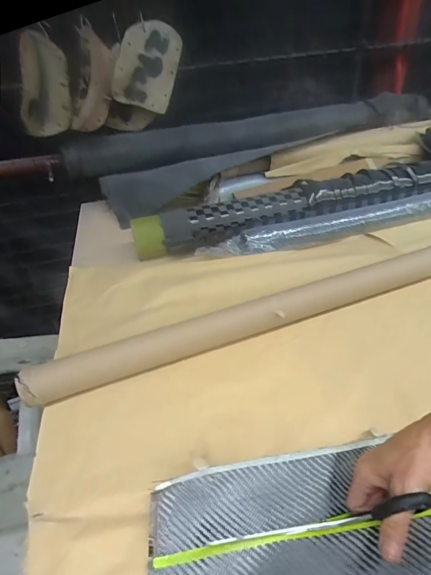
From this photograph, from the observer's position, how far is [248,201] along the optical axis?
808mm

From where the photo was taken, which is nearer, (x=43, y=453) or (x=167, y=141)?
(x=43, y=453)

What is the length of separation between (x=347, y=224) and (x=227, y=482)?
65.8 cm

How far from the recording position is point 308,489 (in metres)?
0.387

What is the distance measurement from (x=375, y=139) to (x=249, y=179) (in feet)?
1.299

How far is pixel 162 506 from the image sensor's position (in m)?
0.385

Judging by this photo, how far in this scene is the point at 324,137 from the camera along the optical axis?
3.198ft

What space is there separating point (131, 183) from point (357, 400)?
0.782 m

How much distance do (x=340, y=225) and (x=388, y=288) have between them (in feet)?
0.751

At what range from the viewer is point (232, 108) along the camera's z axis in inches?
47.14

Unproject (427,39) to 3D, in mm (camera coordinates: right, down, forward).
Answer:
(651, -759, 1047)

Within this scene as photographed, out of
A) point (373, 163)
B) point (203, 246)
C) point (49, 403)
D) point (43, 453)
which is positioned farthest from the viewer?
point (373, 163)

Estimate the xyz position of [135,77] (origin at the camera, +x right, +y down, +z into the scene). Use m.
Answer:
(-0.202, -0.534, 0.866)

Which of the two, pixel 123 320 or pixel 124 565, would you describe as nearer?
pixel 124 565

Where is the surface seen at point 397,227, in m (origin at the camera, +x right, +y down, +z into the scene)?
(0.453, -0.150, 0.851)

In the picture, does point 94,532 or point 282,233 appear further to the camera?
point 282,233

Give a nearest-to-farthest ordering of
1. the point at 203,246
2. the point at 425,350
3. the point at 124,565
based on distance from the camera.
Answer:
the point at 124,565 < the point at 425,350 < the point at 203,246

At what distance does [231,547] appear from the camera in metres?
0.348

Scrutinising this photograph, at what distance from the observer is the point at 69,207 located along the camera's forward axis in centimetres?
111.6

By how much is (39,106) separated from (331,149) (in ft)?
2.548

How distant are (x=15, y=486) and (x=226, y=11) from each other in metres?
1.163

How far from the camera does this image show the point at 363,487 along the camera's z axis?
0.355 meters

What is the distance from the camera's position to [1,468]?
710mm
